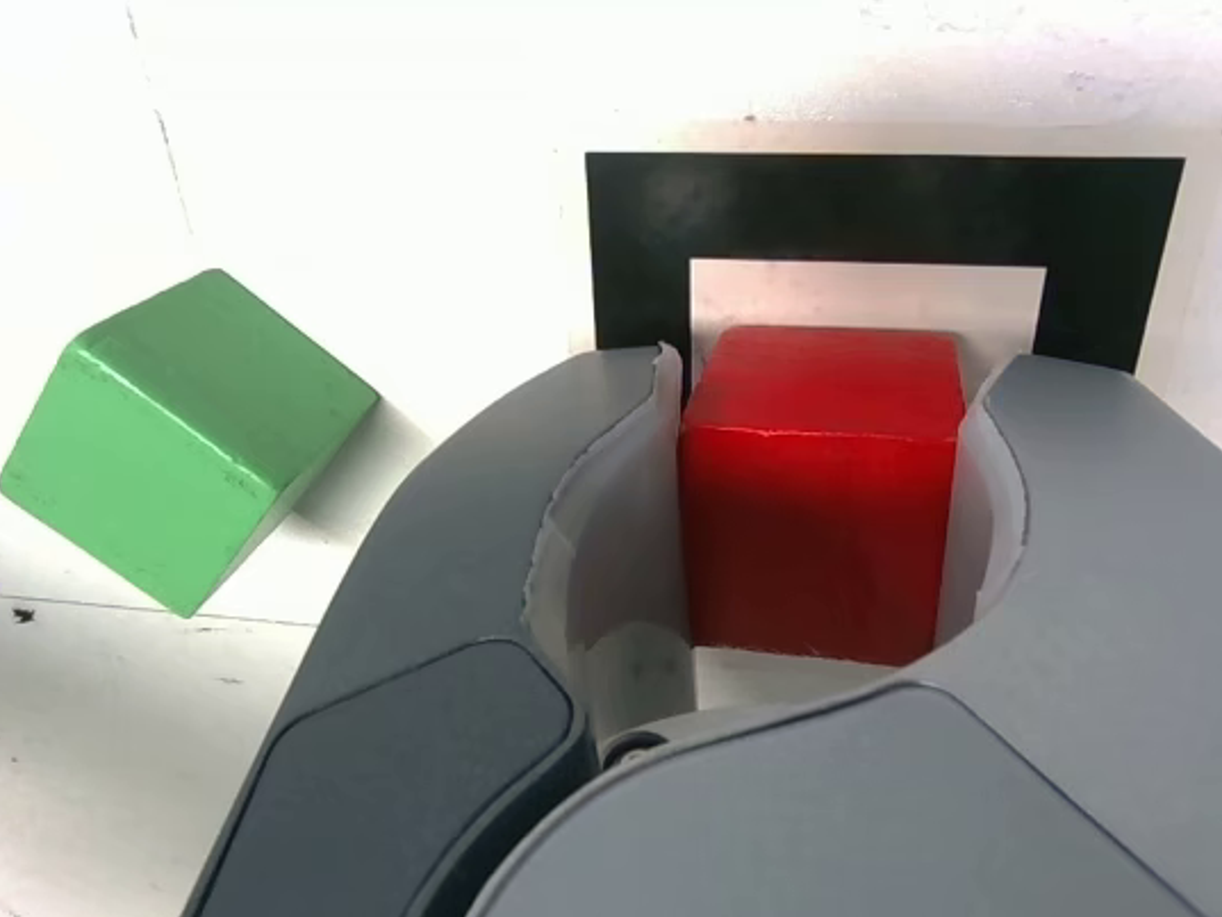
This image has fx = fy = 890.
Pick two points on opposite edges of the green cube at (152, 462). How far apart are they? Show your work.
True size ~ 5.4 cm
Opposite edges: (85, 549), (271, 311)
Apparent size = sqrt((271 - 85)**2 + (549 - 311)**2) = 302 px
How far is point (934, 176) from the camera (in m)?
0.15
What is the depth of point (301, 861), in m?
0.06
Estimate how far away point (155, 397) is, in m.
0.14
